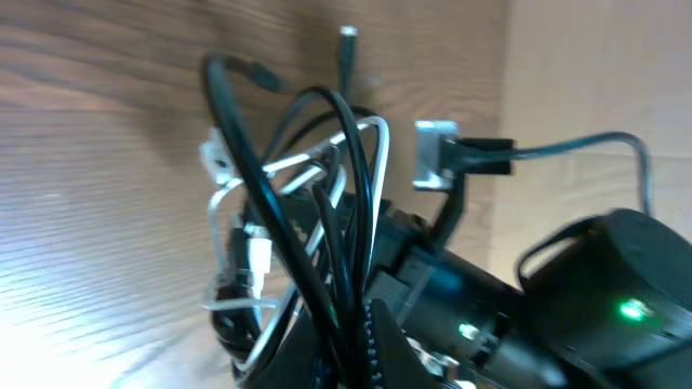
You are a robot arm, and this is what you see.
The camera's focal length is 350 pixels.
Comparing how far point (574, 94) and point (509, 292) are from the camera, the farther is point (574, 94).
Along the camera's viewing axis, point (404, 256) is 6.9 inches out.
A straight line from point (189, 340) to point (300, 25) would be 12.1 inches long.
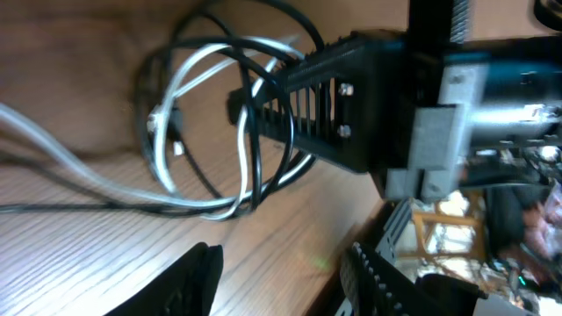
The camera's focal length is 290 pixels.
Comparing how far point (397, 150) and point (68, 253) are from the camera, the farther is point (68, 253).
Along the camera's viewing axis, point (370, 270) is 3.1 inches out.
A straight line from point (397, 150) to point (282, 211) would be 8.9 inches long.
